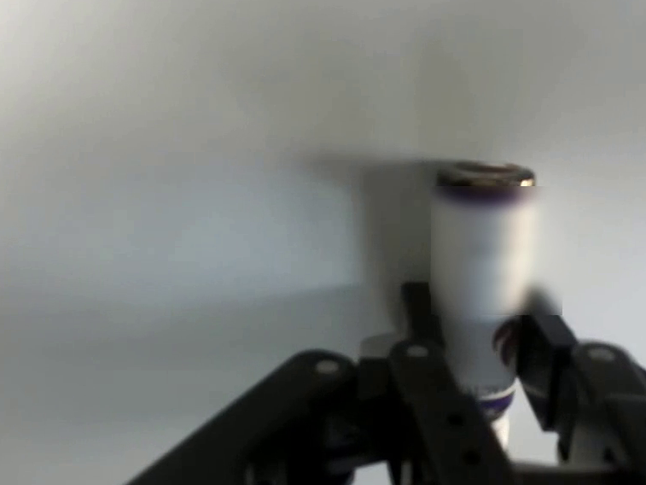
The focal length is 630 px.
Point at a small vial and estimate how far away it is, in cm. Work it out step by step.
Location: (485, 193)
Endpoints: (435, 301), (523, 306)
Span in the image = √((523 − 435)² + (306 − 301)²) = 88 px
Real span ≈ 2.2 cm
Depth = focal length × real span / span in the image = 630 × 2.2 / 88 = 15.8 cm
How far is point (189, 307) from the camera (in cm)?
16.2
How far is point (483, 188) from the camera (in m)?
0.146
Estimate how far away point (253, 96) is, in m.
0.148
